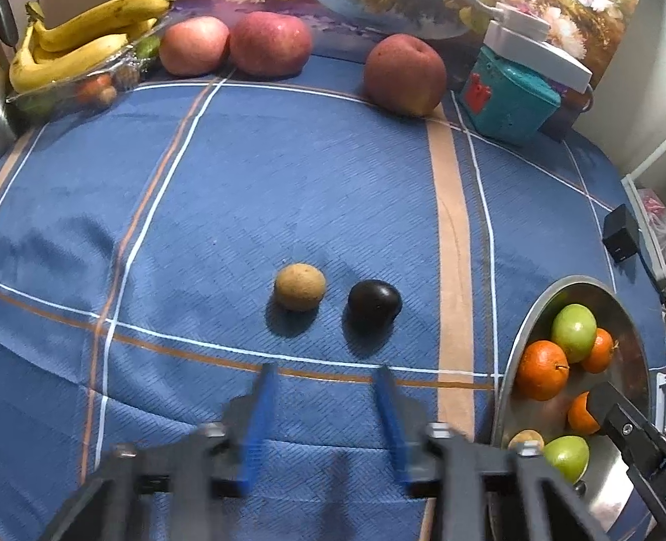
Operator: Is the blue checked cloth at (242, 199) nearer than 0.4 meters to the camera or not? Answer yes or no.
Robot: Yes
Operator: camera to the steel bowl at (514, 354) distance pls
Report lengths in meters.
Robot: 0.14 meters
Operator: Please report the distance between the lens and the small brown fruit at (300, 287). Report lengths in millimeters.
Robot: 150 millimeters
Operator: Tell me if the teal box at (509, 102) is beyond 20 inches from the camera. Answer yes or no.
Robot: No
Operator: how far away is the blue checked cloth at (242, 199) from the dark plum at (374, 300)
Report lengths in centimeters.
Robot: 10 centimeters
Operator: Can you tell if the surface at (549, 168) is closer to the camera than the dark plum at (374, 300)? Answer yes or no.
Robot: No
